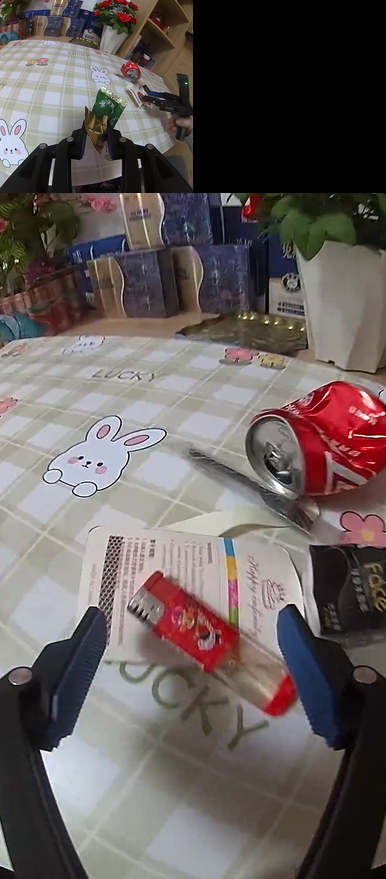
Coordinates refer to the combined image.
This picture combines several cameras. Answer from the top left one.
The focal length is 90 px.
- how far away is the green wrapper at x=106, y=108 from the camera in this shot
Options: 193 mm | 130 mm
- 130 mm
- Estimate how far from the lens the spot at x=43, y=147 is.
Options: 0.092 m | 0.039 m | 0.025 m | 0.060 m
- 0.060 m
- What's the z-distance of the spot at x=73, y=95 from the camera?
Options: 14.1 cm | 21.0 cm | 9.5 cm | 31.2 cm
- 21.0 cm
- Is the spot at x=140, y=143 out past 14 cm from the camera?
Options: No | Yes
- Yes
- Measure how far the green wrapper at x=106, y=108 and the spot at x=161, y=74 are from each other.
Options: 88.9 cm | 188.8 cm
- 88.9 cm
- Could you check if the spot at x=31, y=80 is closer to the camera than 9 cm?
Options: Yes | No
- No
